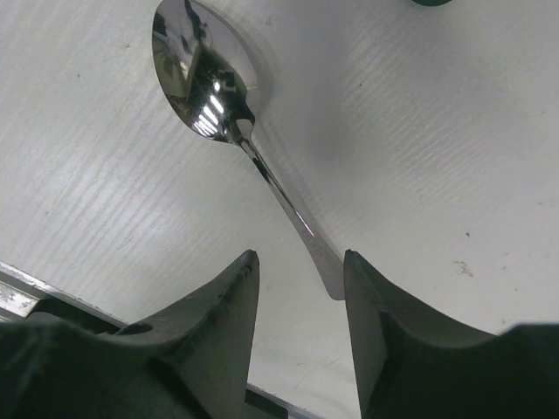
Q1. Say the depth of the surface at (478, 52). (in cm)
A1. ~14.5 cm.

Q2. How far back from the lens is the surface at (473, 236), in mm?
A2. ~196 mm.

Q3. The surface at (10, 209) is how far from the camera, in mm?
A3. ~193 mm.

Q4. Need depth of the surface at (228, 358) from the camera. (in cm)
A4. ~8.7 cm.

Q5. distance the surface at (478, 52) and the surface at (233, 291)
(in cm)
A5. ~13.2 cm.

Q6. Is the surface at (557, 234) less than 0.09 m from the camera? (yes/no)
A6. No.

